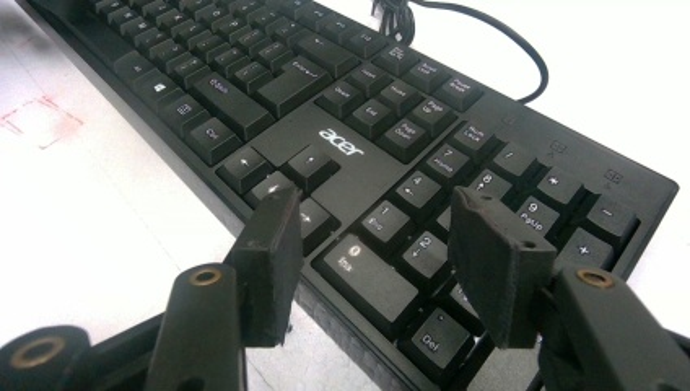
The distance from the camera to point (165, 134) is 16.4 centimetres.
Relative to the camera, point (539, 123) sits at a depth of 15.6 centimetres.
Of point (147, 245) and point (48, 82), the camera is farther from point (48, 82).
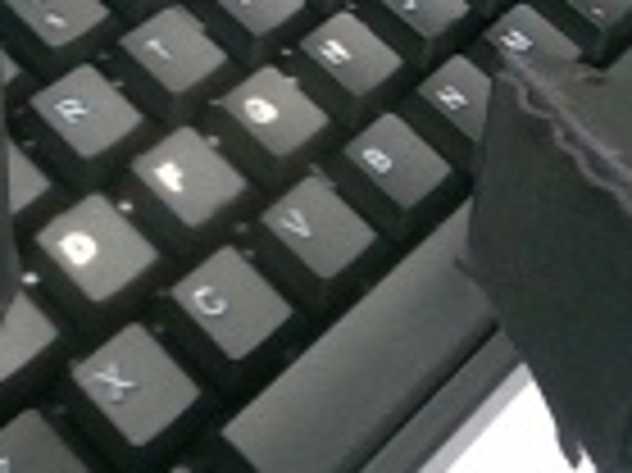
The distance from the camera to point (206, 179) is 15.0 centimetres.
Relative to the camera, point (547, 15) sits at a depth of 18.7 centimetres.
